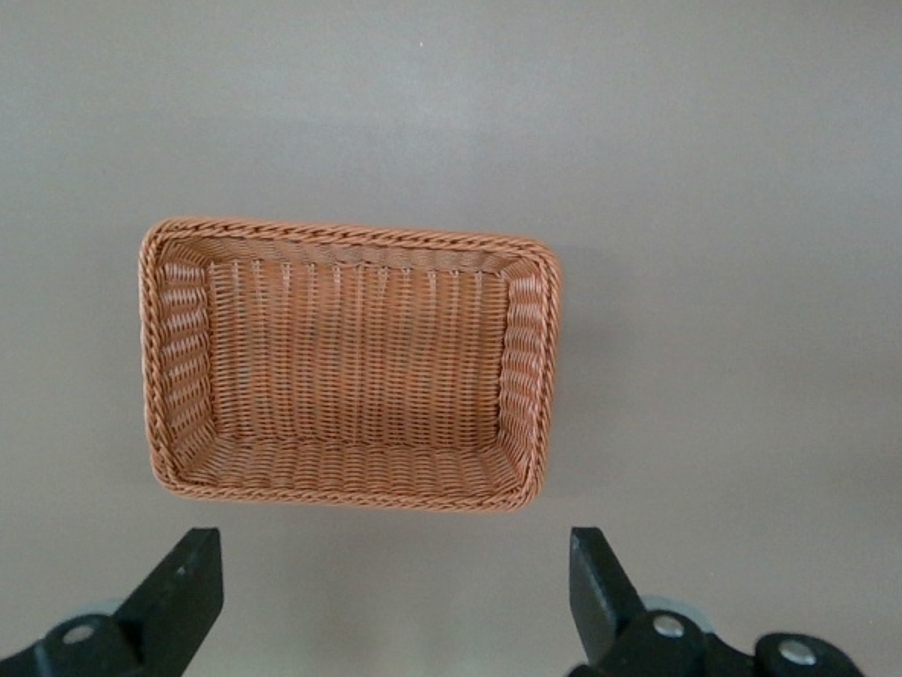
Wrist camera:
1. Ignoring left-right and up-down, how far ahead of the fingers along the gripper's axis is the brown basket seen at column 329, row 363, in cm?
Roughly 37.9 centimeters ahead of the tips.
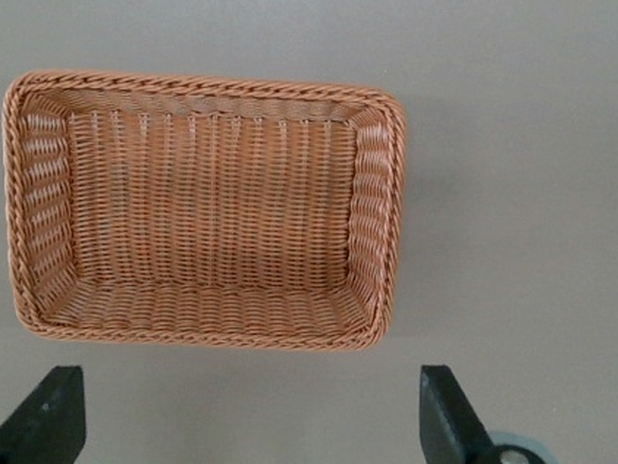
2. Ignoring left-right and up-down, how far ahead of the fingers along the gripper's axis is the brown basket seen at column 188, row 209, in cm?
Roughly 38.2 centimeters ahead of the tips.
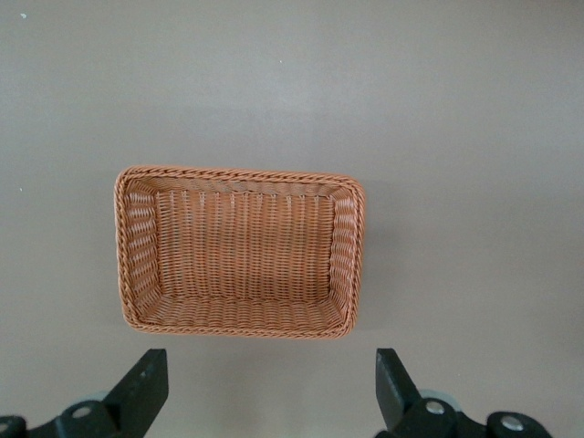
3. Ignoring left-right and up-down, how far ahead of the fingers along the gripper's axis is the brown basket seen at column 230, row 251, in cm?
Roughly 38.2 centimeters ahead of the tips.
